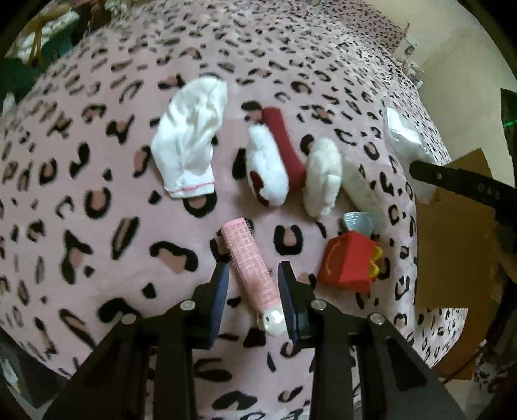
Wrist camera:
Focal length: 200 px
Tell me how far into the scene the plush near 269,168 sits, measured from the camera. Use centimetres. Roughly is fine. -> 17 cm
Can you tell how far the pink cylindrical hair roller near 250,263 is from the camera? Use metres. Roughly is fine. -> 0.17 m
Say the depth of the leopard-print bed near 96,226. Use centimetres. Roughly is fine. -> 15 cm
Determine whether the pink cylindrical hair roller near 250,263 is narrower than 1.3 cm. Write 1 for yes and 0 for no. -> 0
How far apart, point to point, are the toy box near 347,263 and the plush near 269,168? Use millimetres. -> 111 mm
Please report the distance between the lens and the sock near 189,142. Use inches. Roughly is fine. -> 6 in
